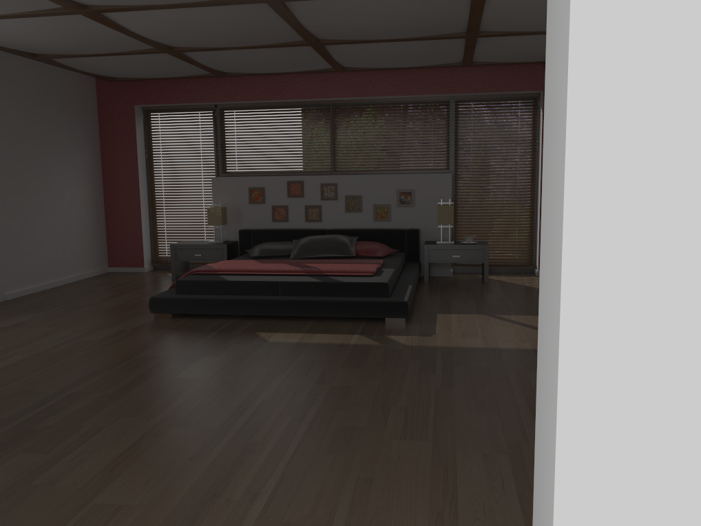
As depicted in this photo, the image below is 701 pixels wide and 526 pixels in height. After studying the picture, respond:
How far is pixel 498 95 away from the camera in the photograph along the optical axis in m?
7.07

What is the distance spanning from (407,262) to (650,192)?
20.4 ft

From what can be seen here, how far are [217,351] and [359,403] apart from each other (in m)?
1.39

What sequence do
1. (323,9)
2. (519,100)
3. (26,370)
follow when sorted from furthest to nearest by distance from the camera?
(519,100) > (323,9) > (26,370)

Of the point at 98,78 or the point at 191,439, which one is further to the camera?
the point at 98,78

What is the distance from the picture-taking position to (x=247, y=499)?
221 cm

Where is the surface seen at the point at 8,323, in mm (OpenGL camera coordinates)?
(-2837, -506, -5066)

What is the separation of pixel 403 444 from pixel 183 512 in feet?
3.18

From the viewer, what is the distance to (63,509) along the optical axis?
216 cm

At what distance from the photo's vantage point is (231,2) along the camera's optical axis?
4.19 m

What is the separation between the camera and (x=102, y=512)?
2.14 meters

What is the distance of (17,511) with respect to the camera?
7.07 feet

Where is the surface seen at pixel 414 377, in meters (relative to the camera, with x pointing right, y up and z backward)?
(0.37, -0.67, -3.54)

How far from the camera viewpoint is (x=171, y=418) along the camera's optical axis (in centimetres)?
299

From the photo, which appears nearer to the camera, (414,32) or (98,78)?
(414,32)

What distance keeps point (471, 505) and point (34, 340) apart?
144 inches

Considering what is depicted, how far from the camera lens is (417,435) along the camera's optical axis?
2742mm

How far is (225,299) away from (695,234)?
449cm

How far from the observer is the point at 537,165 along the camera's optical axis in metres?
7.16

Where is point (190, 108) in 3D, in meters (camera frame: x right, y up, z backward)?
(-2.02, 1.95, -7.71)

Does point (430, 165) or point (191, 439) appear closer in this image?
point (191, 439)

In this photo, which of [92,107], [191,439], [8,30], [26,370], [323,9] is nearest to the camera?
[191,439]

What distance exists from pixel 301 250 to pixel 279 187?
1.15 metres
